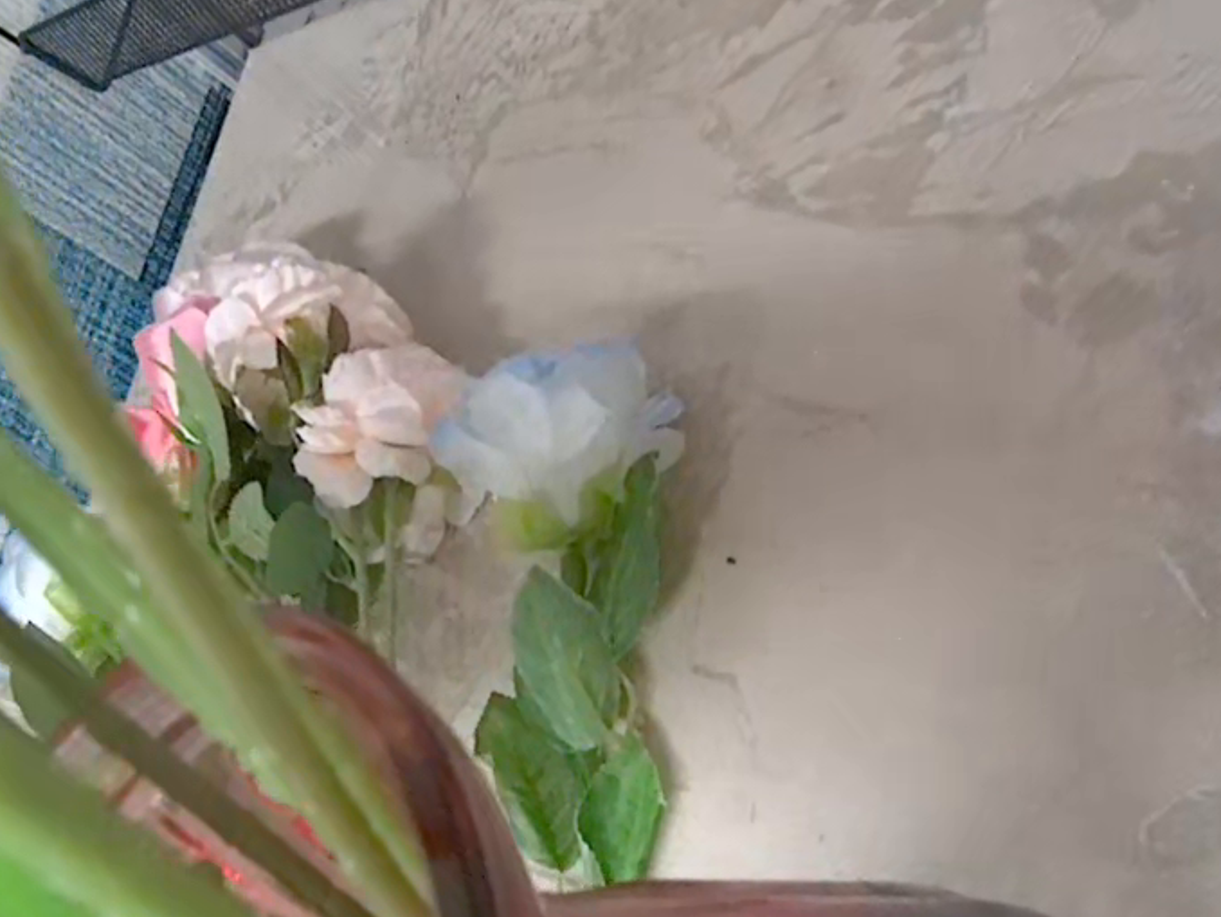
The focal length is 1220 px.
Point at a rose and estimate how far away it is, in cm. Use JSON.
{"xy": [557, 422], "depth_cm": 35.3}
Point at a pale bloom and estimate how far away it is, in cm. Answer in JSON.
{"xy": [388, 393], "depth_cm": 42.6}
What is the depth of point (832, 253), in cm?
37.2
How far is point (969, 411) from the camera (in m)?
0.324
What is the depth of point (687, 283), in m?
0.410
